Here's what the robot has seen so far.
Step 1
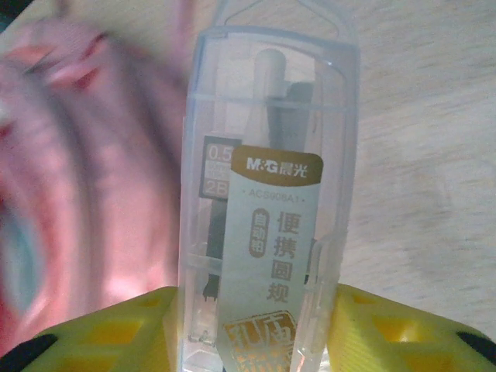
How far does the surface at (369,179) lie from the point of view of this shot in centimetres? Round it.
23 cm
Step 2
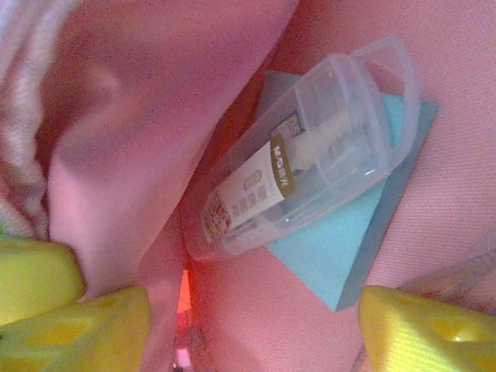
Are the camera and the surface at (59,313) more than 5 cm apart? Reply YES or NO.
YES
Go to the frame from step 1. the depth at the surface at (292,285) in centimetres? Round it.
8 cm
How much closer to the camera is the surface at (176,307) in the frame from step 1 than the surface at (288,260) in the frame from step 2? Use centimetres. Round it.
3 cm
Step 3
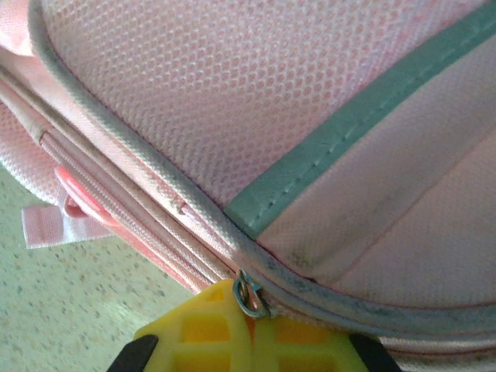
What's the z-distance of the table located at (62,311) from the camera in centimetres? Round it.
19 cm
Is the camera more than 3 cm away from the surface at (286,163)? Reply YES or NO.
YES
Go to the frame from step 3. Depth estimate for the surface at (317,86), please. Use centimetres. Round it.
6 cm
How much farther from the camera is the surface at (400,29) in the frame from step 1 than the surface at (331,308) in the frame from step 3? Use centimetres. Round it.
16 cm
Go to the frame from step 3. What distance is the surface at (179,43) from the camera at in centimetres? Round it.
7 cm
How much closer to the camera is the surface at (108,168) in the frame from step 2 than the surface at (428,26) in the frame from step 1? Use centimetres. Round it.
13 cm
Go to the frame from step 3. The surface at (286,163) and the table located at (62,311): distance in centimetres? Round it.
20 cm
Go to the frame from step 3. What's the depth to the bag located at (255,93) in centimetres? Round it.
6 cm
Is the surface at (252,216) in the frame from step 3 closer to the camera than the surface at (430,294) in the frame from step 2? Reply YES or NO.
YES
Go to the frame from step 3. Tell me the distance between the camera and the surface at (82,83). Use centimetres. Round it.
7 cm
